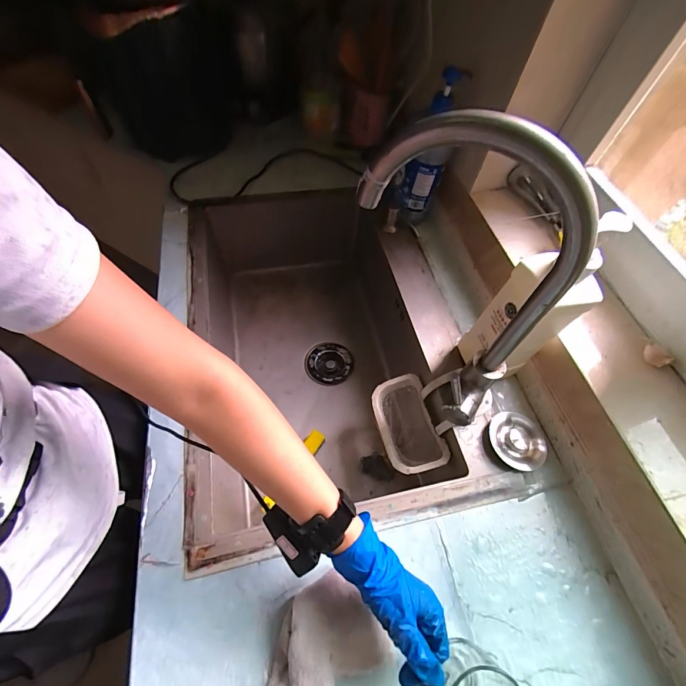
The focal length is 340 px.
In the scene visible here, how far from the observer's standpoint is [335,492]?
0.32 m

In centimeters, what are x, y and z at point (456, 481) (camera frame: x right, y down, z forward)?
(15.8, 19.3, 47.4)

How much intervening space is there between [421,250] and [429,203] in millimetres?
91

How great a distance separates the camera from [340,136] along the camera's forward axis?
831 millimetres

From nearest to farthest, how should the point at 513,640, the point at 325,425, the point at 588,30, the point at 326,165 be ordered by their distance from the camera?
1. the point at 513,640
2. the point at 588,30
3. the point at 325,425
4. the point at 326,165

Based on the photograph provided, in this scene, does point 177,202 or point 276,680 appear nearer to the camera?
point 276,680

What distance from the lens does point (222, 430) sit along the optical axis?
27.8 centimetres

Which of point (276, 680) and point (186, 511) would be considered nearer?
point (276, 680)

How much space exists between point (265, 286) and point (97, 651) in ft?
2.44

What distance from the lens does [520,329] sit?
36.6cm

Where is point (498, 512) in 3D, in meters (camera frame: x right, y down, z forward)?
(0.208, 0.227, 0.458)

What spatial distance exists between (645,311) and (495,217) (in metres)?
0.27

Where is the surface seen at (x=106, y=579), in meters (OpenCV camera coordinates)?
(-0.283, 0.284, 0.409)

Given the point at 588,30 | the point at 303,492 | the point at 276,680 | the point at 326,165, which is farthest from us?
the point at 326,165

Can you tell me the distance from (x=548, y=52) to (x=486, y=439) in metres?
0.54

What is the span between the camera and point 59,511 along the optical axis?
309mm

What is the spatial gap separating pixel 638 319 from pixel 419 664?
1.623 ft

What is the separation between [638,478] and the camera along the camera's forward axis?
0.41 meters

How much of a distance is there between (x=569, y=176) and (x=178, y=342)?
30.5 centimetres

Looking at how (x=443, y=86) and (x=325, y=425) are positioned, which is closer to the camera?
(x=443, y=86)

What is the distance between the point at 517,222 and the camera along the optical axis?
590mm

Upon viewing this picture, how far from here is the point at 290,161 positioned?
81.3cm

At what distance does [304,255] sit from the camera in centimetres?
90.9
